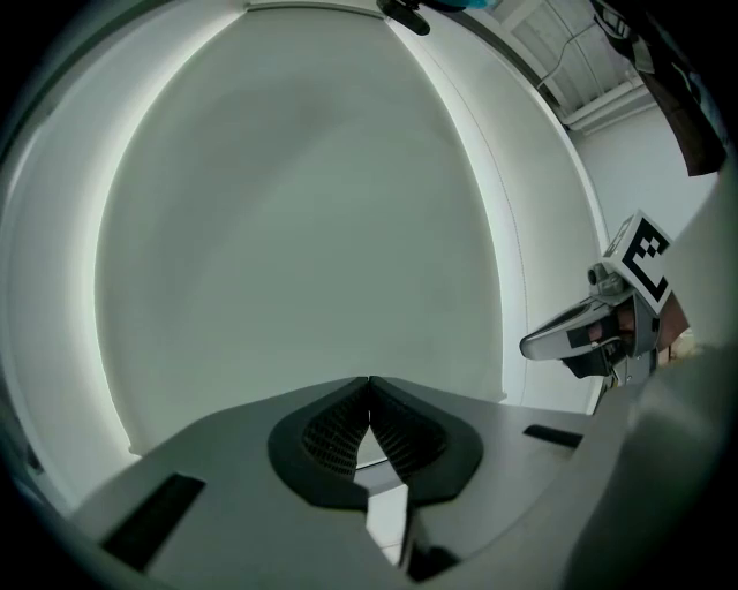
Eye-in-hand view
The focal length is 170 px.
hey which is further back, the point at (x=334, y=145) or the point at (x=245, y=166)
The farther one is the point at (x=334, y=145).
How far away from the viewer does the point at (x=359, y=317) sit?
Its depth is about 0.238 m.
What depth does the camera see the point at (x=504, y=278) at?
It's roughly 0.322 m from the lens.
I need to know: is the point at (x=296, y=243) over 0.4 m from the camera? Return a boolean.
false
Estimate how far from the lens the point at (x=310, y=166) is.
Looks like 0.218 m.
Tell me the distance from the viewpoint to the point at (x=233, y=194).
That's 0.185 m.
